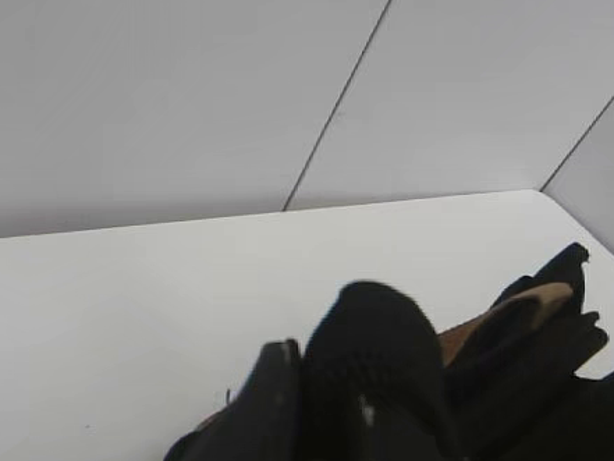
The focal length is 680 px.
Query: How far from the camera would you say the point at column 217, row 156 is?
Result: roughly 52.2 cm
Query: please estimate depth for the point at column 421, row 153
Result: roughly 66.6 cm
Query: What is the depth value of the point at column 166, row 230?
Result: roughly 51.4 cm
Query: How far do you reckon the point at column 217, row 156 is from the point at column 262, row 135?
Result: roughly 3.9 cm
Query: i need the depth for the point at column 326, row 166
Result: roughly 60.4 cm
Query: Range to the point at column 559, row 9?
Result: roughly 60.2 cm
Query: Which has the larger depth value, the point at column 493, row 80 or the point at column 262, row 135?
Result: the point at column 493, row 80
